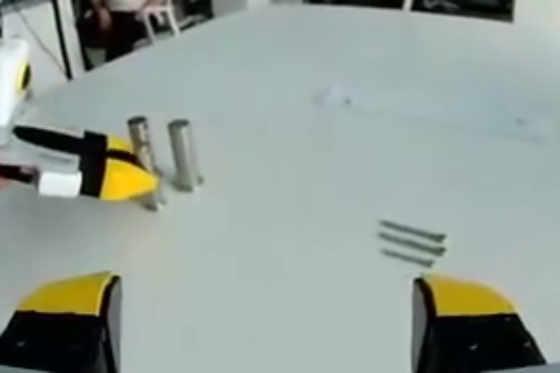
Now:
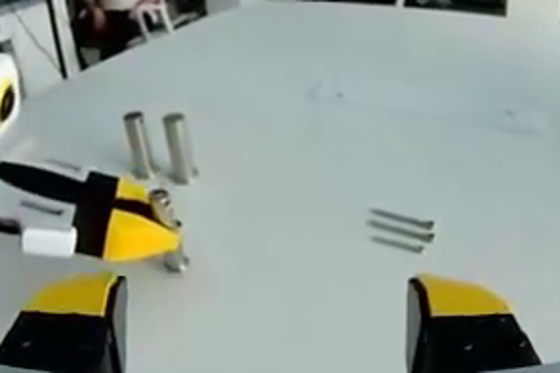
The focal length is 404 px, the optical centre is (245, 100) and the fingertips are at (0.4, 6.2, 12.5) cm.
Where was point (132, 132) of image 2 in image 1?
[136, 137]
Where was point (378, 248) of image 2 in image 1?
[387, 260]
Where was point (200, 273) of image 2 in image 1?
[200, 275]
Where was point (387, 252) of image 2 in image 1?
[397, 264]
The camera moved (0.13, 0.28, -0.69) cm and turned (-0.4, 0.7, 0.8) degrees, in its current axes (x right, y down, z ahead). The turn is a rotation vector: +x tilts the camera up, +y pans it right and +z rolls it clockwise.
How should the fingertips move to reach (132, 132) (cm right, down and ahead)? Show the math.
Same point in image 1: (136, 137)
Lens distortion: small
Without the rotation = (136, 137) rotated by (0.4, -0.7, -0.8) degrees = (131, 136)
Shift in y = 136 - 132 = 4 px, too small to triangulate
Depth by eye: about 36.4 cm
Right of the camera: about -10.5 cm
Down from the camera: about 2.9 cm
Offset = (right, down, depth) - fingertips = (-10.5, 2.9, 36.4) - (0.4, 6.2, 12.5) = (-10.9, -3.3, 23.9) cm
Would closing now pinch that exact spot? no
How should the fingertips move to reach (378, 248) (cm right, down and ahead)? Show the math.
Same point in image 1: (387, 260)
Lens distortion: too large to triangulate
Depth by eye: about 26.9 cm
Right of the camera: about 9.7 cm
Down from the camera: about 10.8 cm
Offset = (right, down, depth) - fingertips = (9.7, 10.8, 26.9) - (0.4, 6.2, 12.5) = (9.3, 4.6, 14.4) cm
Would closing now pinch that exact spot? no
